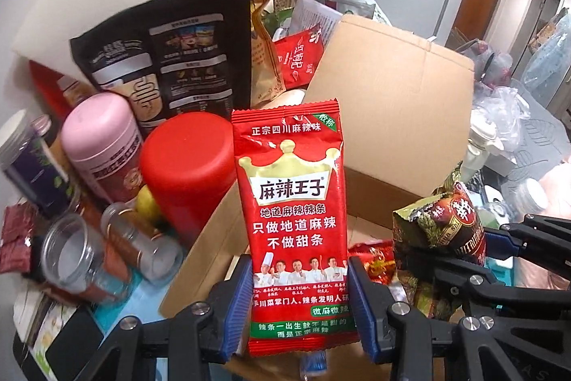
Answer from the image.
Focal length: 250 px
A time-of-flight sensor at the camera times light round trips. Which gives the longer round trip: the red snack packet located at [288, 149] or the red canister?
the red canister
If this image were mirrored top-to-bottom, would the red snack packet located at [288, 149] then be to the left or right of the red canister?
right
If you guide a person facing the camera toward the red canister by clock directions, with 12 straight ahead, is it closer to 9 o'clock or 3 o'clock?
3 o'clock
